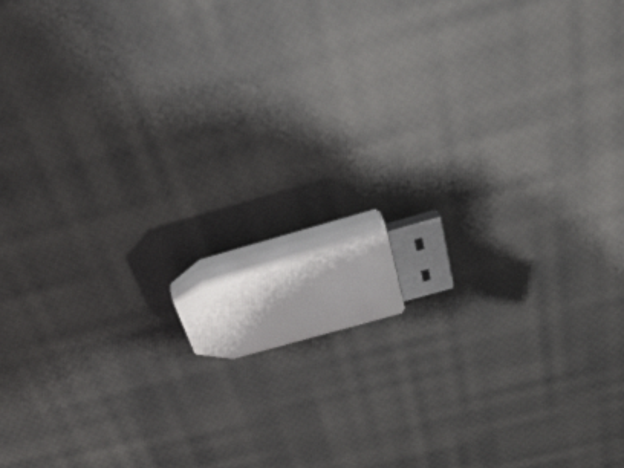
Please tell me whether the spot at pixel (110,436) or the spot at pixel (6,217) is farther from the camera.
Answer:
The spot at pixel (110,436) is further.
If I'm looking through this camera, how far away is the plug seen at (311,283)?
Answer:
I'd say 0.127 m.
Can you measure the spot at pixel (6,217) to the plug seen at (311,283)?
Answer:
approx 0.052 m
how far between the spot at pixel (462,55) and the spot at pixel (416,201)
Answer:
Looks like 0.024 m.
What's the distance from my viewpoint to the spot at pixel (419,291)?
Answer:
Close to 0.132 m.
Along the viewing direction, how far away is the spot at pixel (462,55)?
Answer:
Close to 0.121 m.
